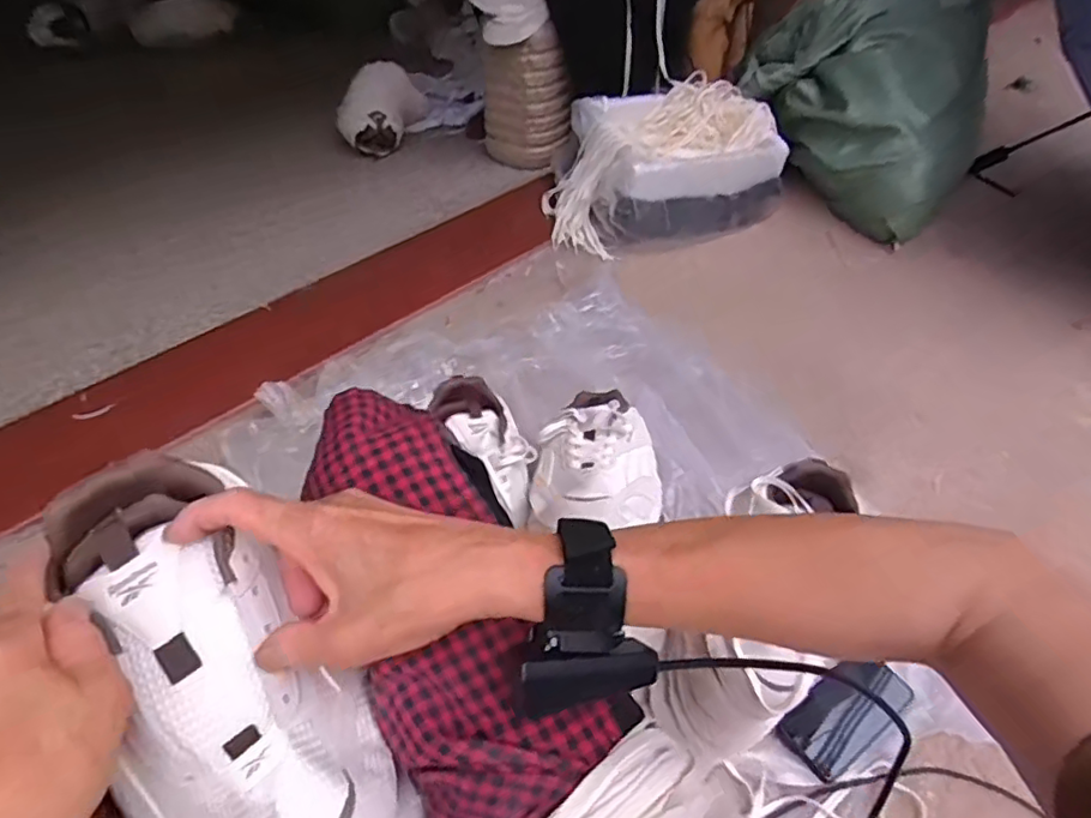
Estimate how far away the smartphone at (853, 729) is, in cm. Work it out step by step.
Opposite edges: (801, 762), (893, 671)
Actual size across the view ≈ 13.9 cm
Size in the image = √((893 - 801)² + (762 - 671)²) = 129 px
Focal length ≈ 670 px
Depth = focal length · actual size / size in the image = 670 · 13.9 / 129 = 72.2 cm
